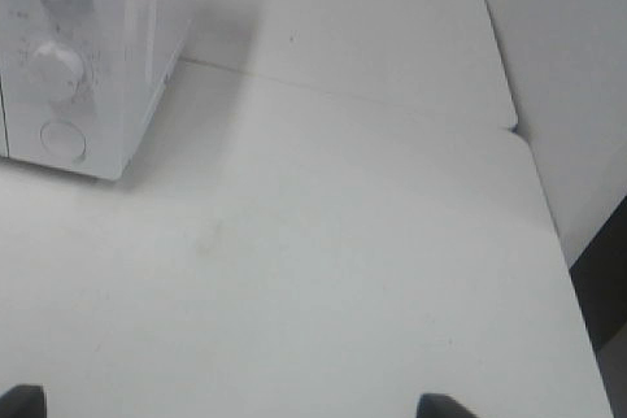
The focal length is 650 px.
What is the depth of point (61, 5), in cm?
43.0
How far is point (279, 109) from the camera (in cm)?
64.5
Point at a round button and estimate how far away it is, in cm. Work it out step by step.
Position in the image: (62, 139)
Endpoints: (40, 132), (84, 147)
Size in the image = sqrt((84 - 40)**2 + (147 - 132)**2) = 46 px
Real size ~ 3.5 cm
Depth = focal length * real size / size in the image = 650 * 3.5 / 46 = 49.5 cm
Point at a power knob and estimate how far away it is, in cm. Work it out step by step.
Position in the image: (57, 68)
Endpoints: (40, 87), (75, 52)
Size in the image = sqrt((75 - 40)**2 + (87 - 52)**2) = 49 px
Real size ~ 3.5 cm
Depth = focal length * real size / size in the image = 650 * 3.5 / 49 = 46.4 cm
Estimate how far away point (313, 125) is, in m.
0.63
